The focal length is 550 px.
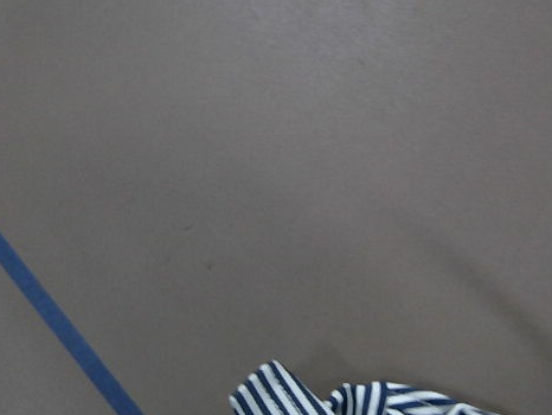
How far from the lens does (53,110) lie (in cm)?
29.0

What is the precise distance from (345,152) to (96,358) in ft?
0.498

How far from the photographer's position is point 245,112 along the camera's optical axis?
262 millimetres

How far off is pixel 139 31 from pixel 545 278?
0.737 ft

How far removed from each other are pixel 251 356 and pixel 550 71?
0.590 ft

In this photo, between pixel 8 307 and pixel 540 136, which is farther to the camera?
pixel 8 307

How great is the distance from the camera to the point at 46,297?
27.5 centimetres

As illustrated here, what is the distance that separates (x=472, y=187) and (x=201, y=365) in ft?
0.470

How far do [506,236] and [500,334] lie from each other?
4.0 cm

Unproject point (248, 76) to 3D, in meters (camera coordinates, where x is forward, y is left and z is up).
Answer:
(0.265, 0.013, 0.063)

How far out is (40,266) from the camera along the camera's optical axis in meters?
0.279

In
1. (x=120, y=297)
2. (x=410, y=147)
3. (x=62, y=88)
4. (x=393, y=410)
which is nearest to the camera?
(x=393, y=410)

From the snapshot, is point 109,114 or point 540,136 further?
point 109,114

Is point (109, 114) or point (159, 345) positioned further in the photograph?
point (109, 114)

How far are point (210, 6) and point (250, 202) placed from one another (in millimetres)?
102

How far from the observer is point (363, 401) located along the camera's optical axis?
0.218 metres

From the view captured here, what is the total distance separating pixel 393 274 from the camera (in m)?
0.232

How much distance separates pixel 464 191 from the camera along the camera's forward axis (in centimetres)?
23.0

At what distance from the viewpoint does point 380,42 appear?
250 millimetres

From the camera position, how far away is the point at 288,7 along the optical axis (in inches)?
10.44

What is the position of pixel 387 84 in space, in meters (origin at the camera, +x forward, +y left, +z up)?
(0.246, -0.051, 0.056)

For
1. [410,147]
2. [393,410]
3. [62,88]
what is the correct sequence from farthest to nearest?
[62,88]
[410,147]
[393,410]

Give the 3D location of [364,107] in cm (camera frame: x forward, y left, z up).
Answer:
(24.7, -4.0, 4.6)
